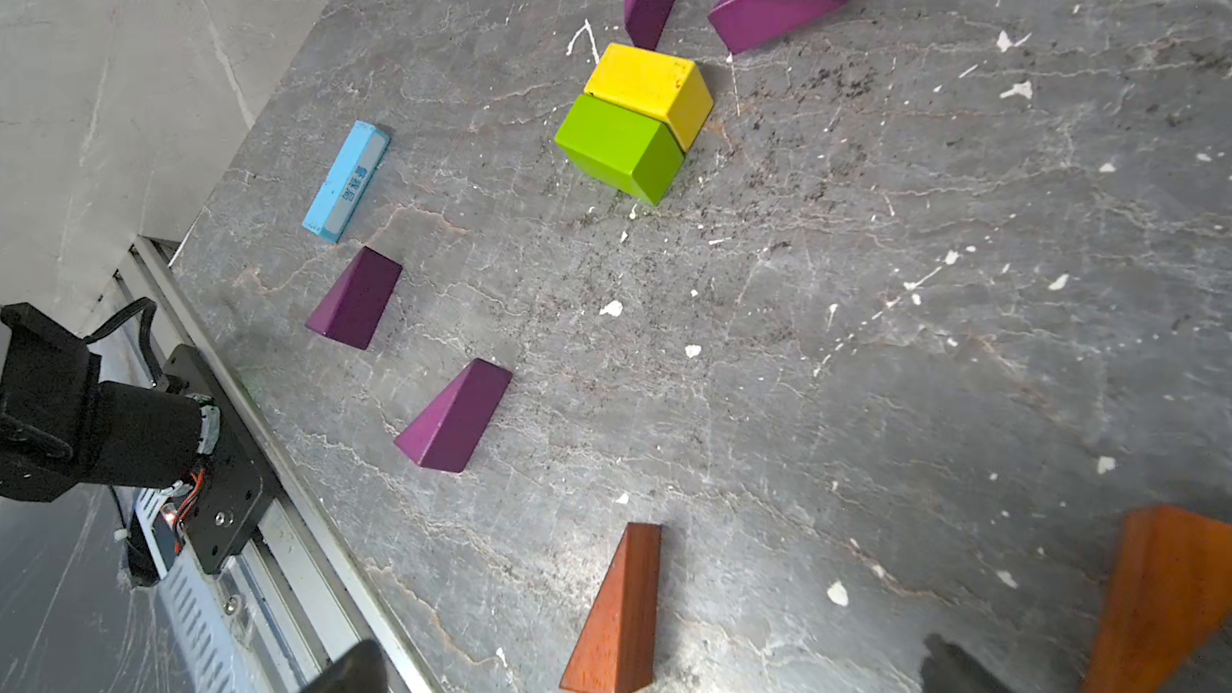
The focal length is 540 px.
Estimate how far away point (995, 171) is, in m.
0.219
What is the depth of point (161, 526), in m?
0.385
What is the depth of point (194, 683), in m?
0.332
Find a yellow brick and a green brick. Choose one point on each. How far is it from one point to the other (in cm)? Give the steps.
Yellow brick: at (640, 80), depth: about 27.3 cm
Green brick: at (620, 144), depth: about 26.9 cm
Offset across the image: about 3.3 cm
Depth offset = 27.3 - 26.9 = 0.4 cm
Total distance = sqrt(offset across the image^2 + depth offset^2) = sqrt(3.3^2 + 0.4^2) = 3.3 cm
